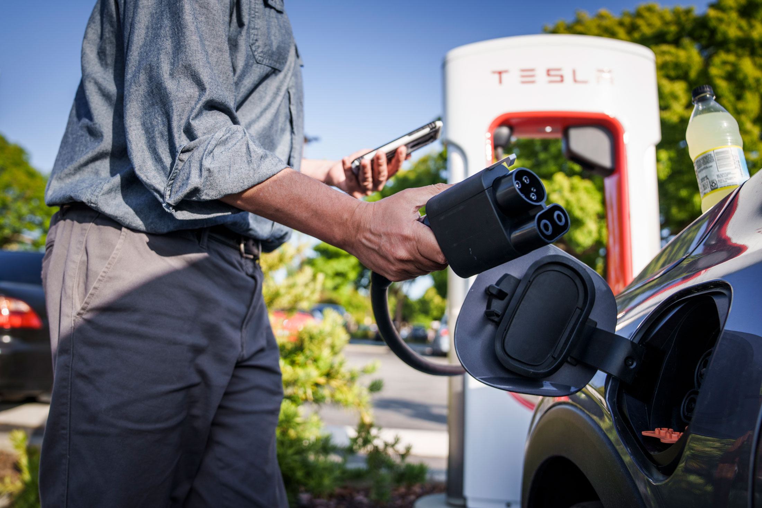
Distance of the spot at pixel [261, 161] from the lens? Roughly 0.714 m from the viewpoint.
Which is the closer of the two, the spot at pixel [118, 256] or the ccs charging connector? The ccs charging connector is nearer.
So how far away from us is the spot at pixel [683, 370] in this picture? Roughly 0.688 m.
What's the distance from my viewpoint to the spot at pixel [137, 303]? It's roughly 0.783 m from the lens.
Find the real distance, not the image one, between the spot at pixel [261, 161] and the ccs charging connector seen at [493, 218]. Just about 0.264 m.
